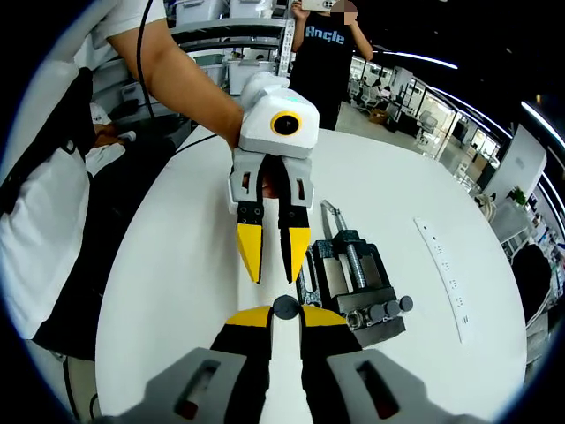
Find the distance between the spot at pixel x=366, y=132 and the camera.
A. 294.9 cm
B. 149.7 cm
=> A.
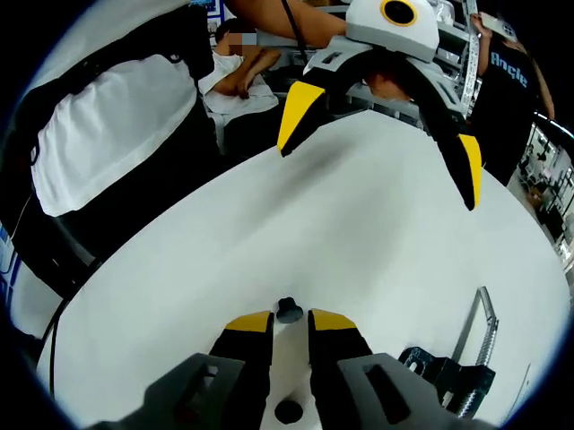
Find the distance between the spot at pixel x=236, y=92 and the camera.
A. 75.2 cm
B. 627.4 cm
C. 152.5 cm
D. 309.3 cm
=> A.
